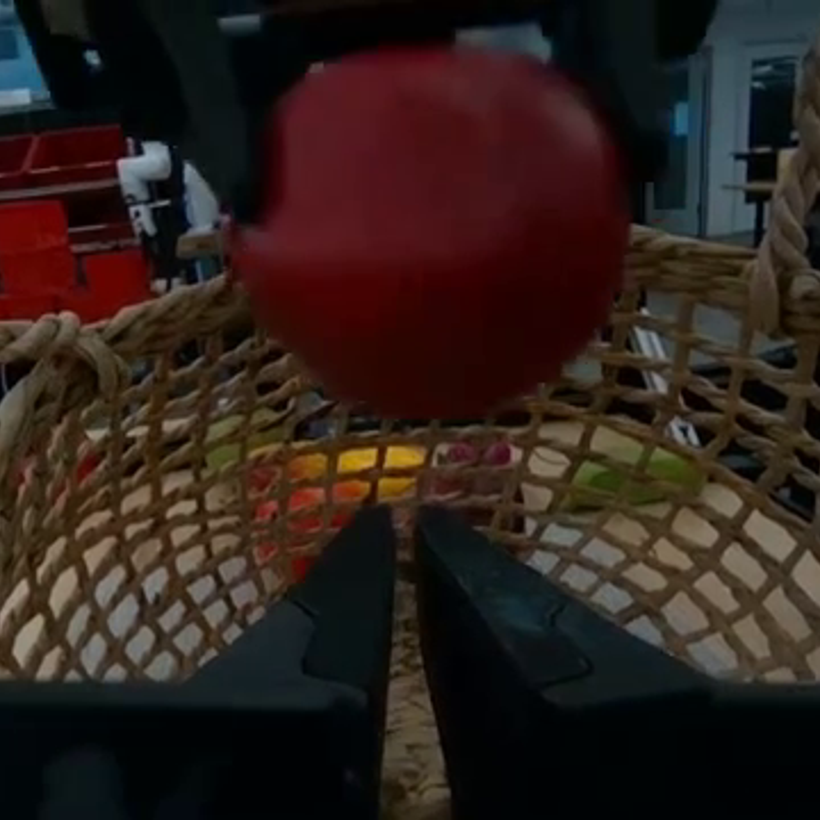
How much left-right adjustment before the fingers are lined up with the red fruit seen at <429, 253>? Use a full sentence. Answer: The left/right gap between the gripper fingers and the red fruit seen at <429, 253> measures 0.2 cm to the right.
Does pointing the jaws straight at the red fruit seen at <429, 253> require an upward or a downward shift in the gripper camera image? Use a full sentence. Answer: In the gripper's camera frame, the direction toward the red fruit seen at <429, 253> is up.
